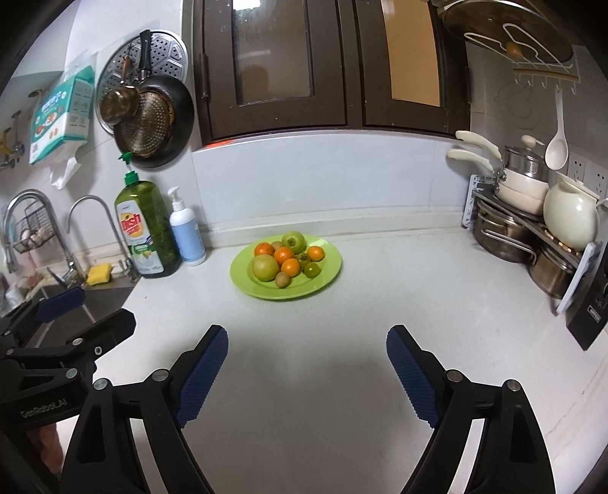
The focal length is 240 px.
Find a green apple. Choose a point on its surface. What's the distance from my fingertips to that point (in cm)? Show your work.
Where the fingertips would meet: pixel (308, 326), depth ≈ 12.9 cm
Green apple: pixel (294, 241), depth ≈ 49.5 cm
Forward = object depth - fingertip depth = 49.5 - 12.9 = 36.6 cm
Right of the fingertips ≈ -2.7 cm
Down from the fingertips ≈ -8.0 cm
Total distance = √(forward² + right² + down²) = √(36.6² + (-2.7)² + (-8.0)²) = 37.6 cm
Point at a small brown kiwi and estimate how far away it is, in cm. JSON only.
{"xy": [281, 280], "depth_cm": 41.9}
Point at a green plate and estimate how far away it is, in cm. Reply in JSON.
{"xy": [241, 273], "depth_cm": 45.5}
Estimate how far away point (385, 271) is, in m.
0.453
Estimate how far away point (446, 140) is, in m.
0.497
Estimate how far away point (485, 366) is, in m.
0.243
